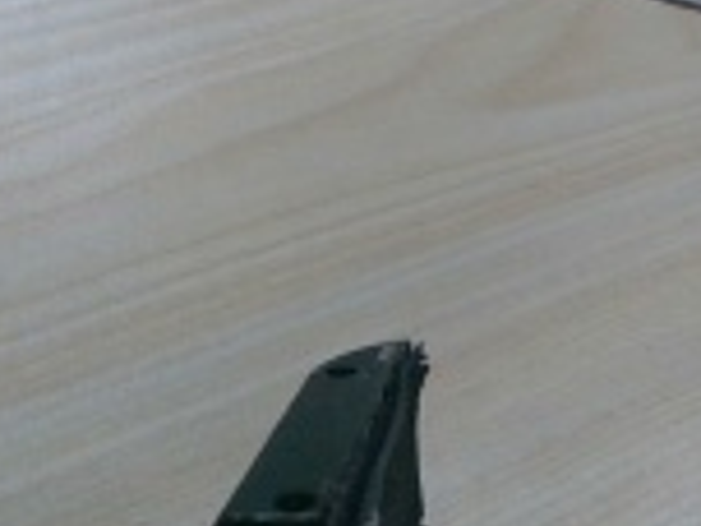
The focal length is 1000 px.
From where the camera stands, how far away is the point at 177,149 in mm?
213

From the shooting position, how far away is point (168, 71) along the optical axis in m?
0.227

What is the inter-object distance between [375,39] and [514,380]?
95 millimetres

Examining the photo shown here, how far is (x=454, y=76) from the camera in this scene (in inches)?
9.06

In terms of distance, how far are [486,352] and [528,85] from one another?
0.075 meters

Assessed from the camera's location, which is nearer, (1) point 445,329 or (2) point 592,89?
(1) point 445,329

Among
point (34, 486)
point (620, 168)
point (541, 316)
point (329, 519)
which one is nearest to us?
point (329, 519)

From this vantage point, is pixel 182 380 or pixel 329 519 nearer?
pixel 329 519

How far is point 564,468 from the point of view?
16.8cm

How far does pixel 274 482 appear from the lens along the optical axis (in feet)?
0.256

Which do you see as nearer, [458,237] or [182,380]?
[182,380]

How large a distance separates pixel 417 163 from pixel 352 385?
4.80 inches

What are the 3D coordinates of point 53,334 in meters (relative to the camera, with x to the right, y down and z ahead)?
(-0.049, 0.013, 0.185)

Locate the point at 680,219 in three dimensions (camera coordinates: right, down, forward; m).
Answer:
(0.070, -0.010, 0.205)

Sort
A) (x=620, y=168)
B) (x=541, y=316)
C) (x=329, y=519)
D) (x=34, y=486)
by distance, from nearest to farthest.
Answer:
(x=329, y=519) < (x=34, y=486) < (x=541, y=316) < (x=620, y=168)

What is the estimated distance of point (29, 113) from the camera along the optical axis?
218 millimetres

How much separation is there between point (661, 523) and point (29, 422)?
0.346 ft

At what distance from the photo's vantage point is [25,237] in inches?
7.79

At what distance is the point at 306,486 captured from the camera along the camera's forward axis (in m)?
0.076

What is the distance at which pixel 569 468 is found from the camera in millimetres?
168

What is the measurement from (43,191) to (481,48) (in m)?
0.100

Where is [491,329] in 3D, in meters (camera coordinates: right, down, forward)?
(0.027, 0.013, 0.186)

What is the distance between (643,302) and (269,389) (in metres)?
0.073
